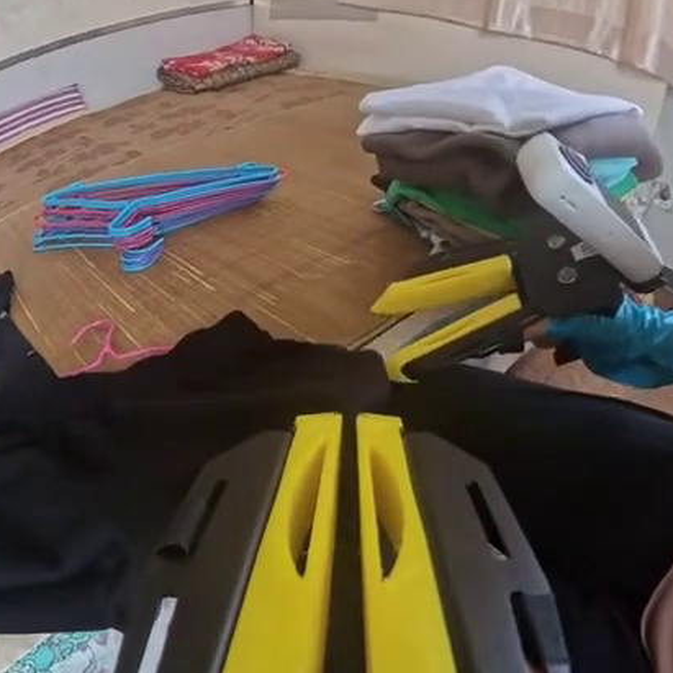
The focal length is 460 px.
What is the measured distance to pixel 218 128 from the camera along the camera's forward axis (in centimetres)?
127.9

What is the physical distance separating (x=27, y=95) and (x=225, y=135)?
1057mm

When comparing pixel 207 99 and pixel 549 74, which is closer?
pixel 549 74

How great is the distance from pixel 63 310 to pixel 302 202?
44.6cm

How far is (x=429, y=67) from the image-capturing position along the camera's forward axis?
1587 mm

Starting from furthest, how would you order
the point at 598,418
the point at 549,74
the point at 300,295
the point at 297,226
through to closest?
the point at 549,74, the point at 297,226, the point at 300,295, the point at 598,418

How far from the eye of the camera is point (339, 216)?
0.78 m

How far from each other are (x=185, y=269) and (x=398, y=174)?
0.33 metres

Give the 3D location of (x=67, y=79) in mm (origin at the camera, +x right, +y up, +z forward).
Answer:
(-1096, 1092, 1595)

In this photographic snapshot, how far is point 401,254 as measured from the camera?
0.68 metres

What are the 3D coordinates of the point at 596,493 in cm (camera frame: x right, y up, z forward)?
(19.7, -11.3, 30.0)

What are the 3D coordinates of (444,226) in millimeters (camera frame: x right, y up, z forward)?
(142, 148, 602)

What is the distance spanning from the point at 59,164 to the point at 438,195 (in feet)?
3.95

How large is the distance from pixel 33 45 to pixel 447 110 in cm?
187.1

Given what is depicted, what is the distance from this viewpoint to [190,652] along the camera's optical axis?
5.8cm

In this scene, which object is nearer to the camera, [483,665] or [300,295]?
[483,665]

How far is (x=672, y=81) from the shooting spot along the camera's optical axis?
41.38 inches

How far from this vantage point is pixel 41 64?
1.49 meters

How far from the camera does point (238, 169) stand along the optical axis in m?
0.78

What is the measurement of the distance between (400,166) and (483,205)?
0.13m

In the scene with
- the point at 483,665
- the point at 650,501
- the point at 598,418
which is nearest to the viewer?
the point at 483,665

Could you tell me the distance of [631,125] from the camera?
1.711ft

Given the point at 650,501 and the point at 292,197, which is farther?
the point at 292,197
